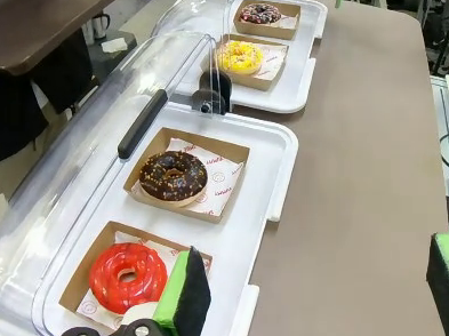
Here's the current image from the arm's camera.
Q1. What's the grasp width for the chocolate donut at pixel column 173, row 176?
A1. approx. 9.0 cm

Q2. Give the depth of the brown cardboard box at pixel column 237, row 153 relative to the camera.
A2. approx. 60.0 cm

Q3. What's nearer the camera in this picture, the red-glazed donut at pixel column 125, row 260 or the chocolate donut at pixel column 173, row 176?
A3. the red-glazed donut

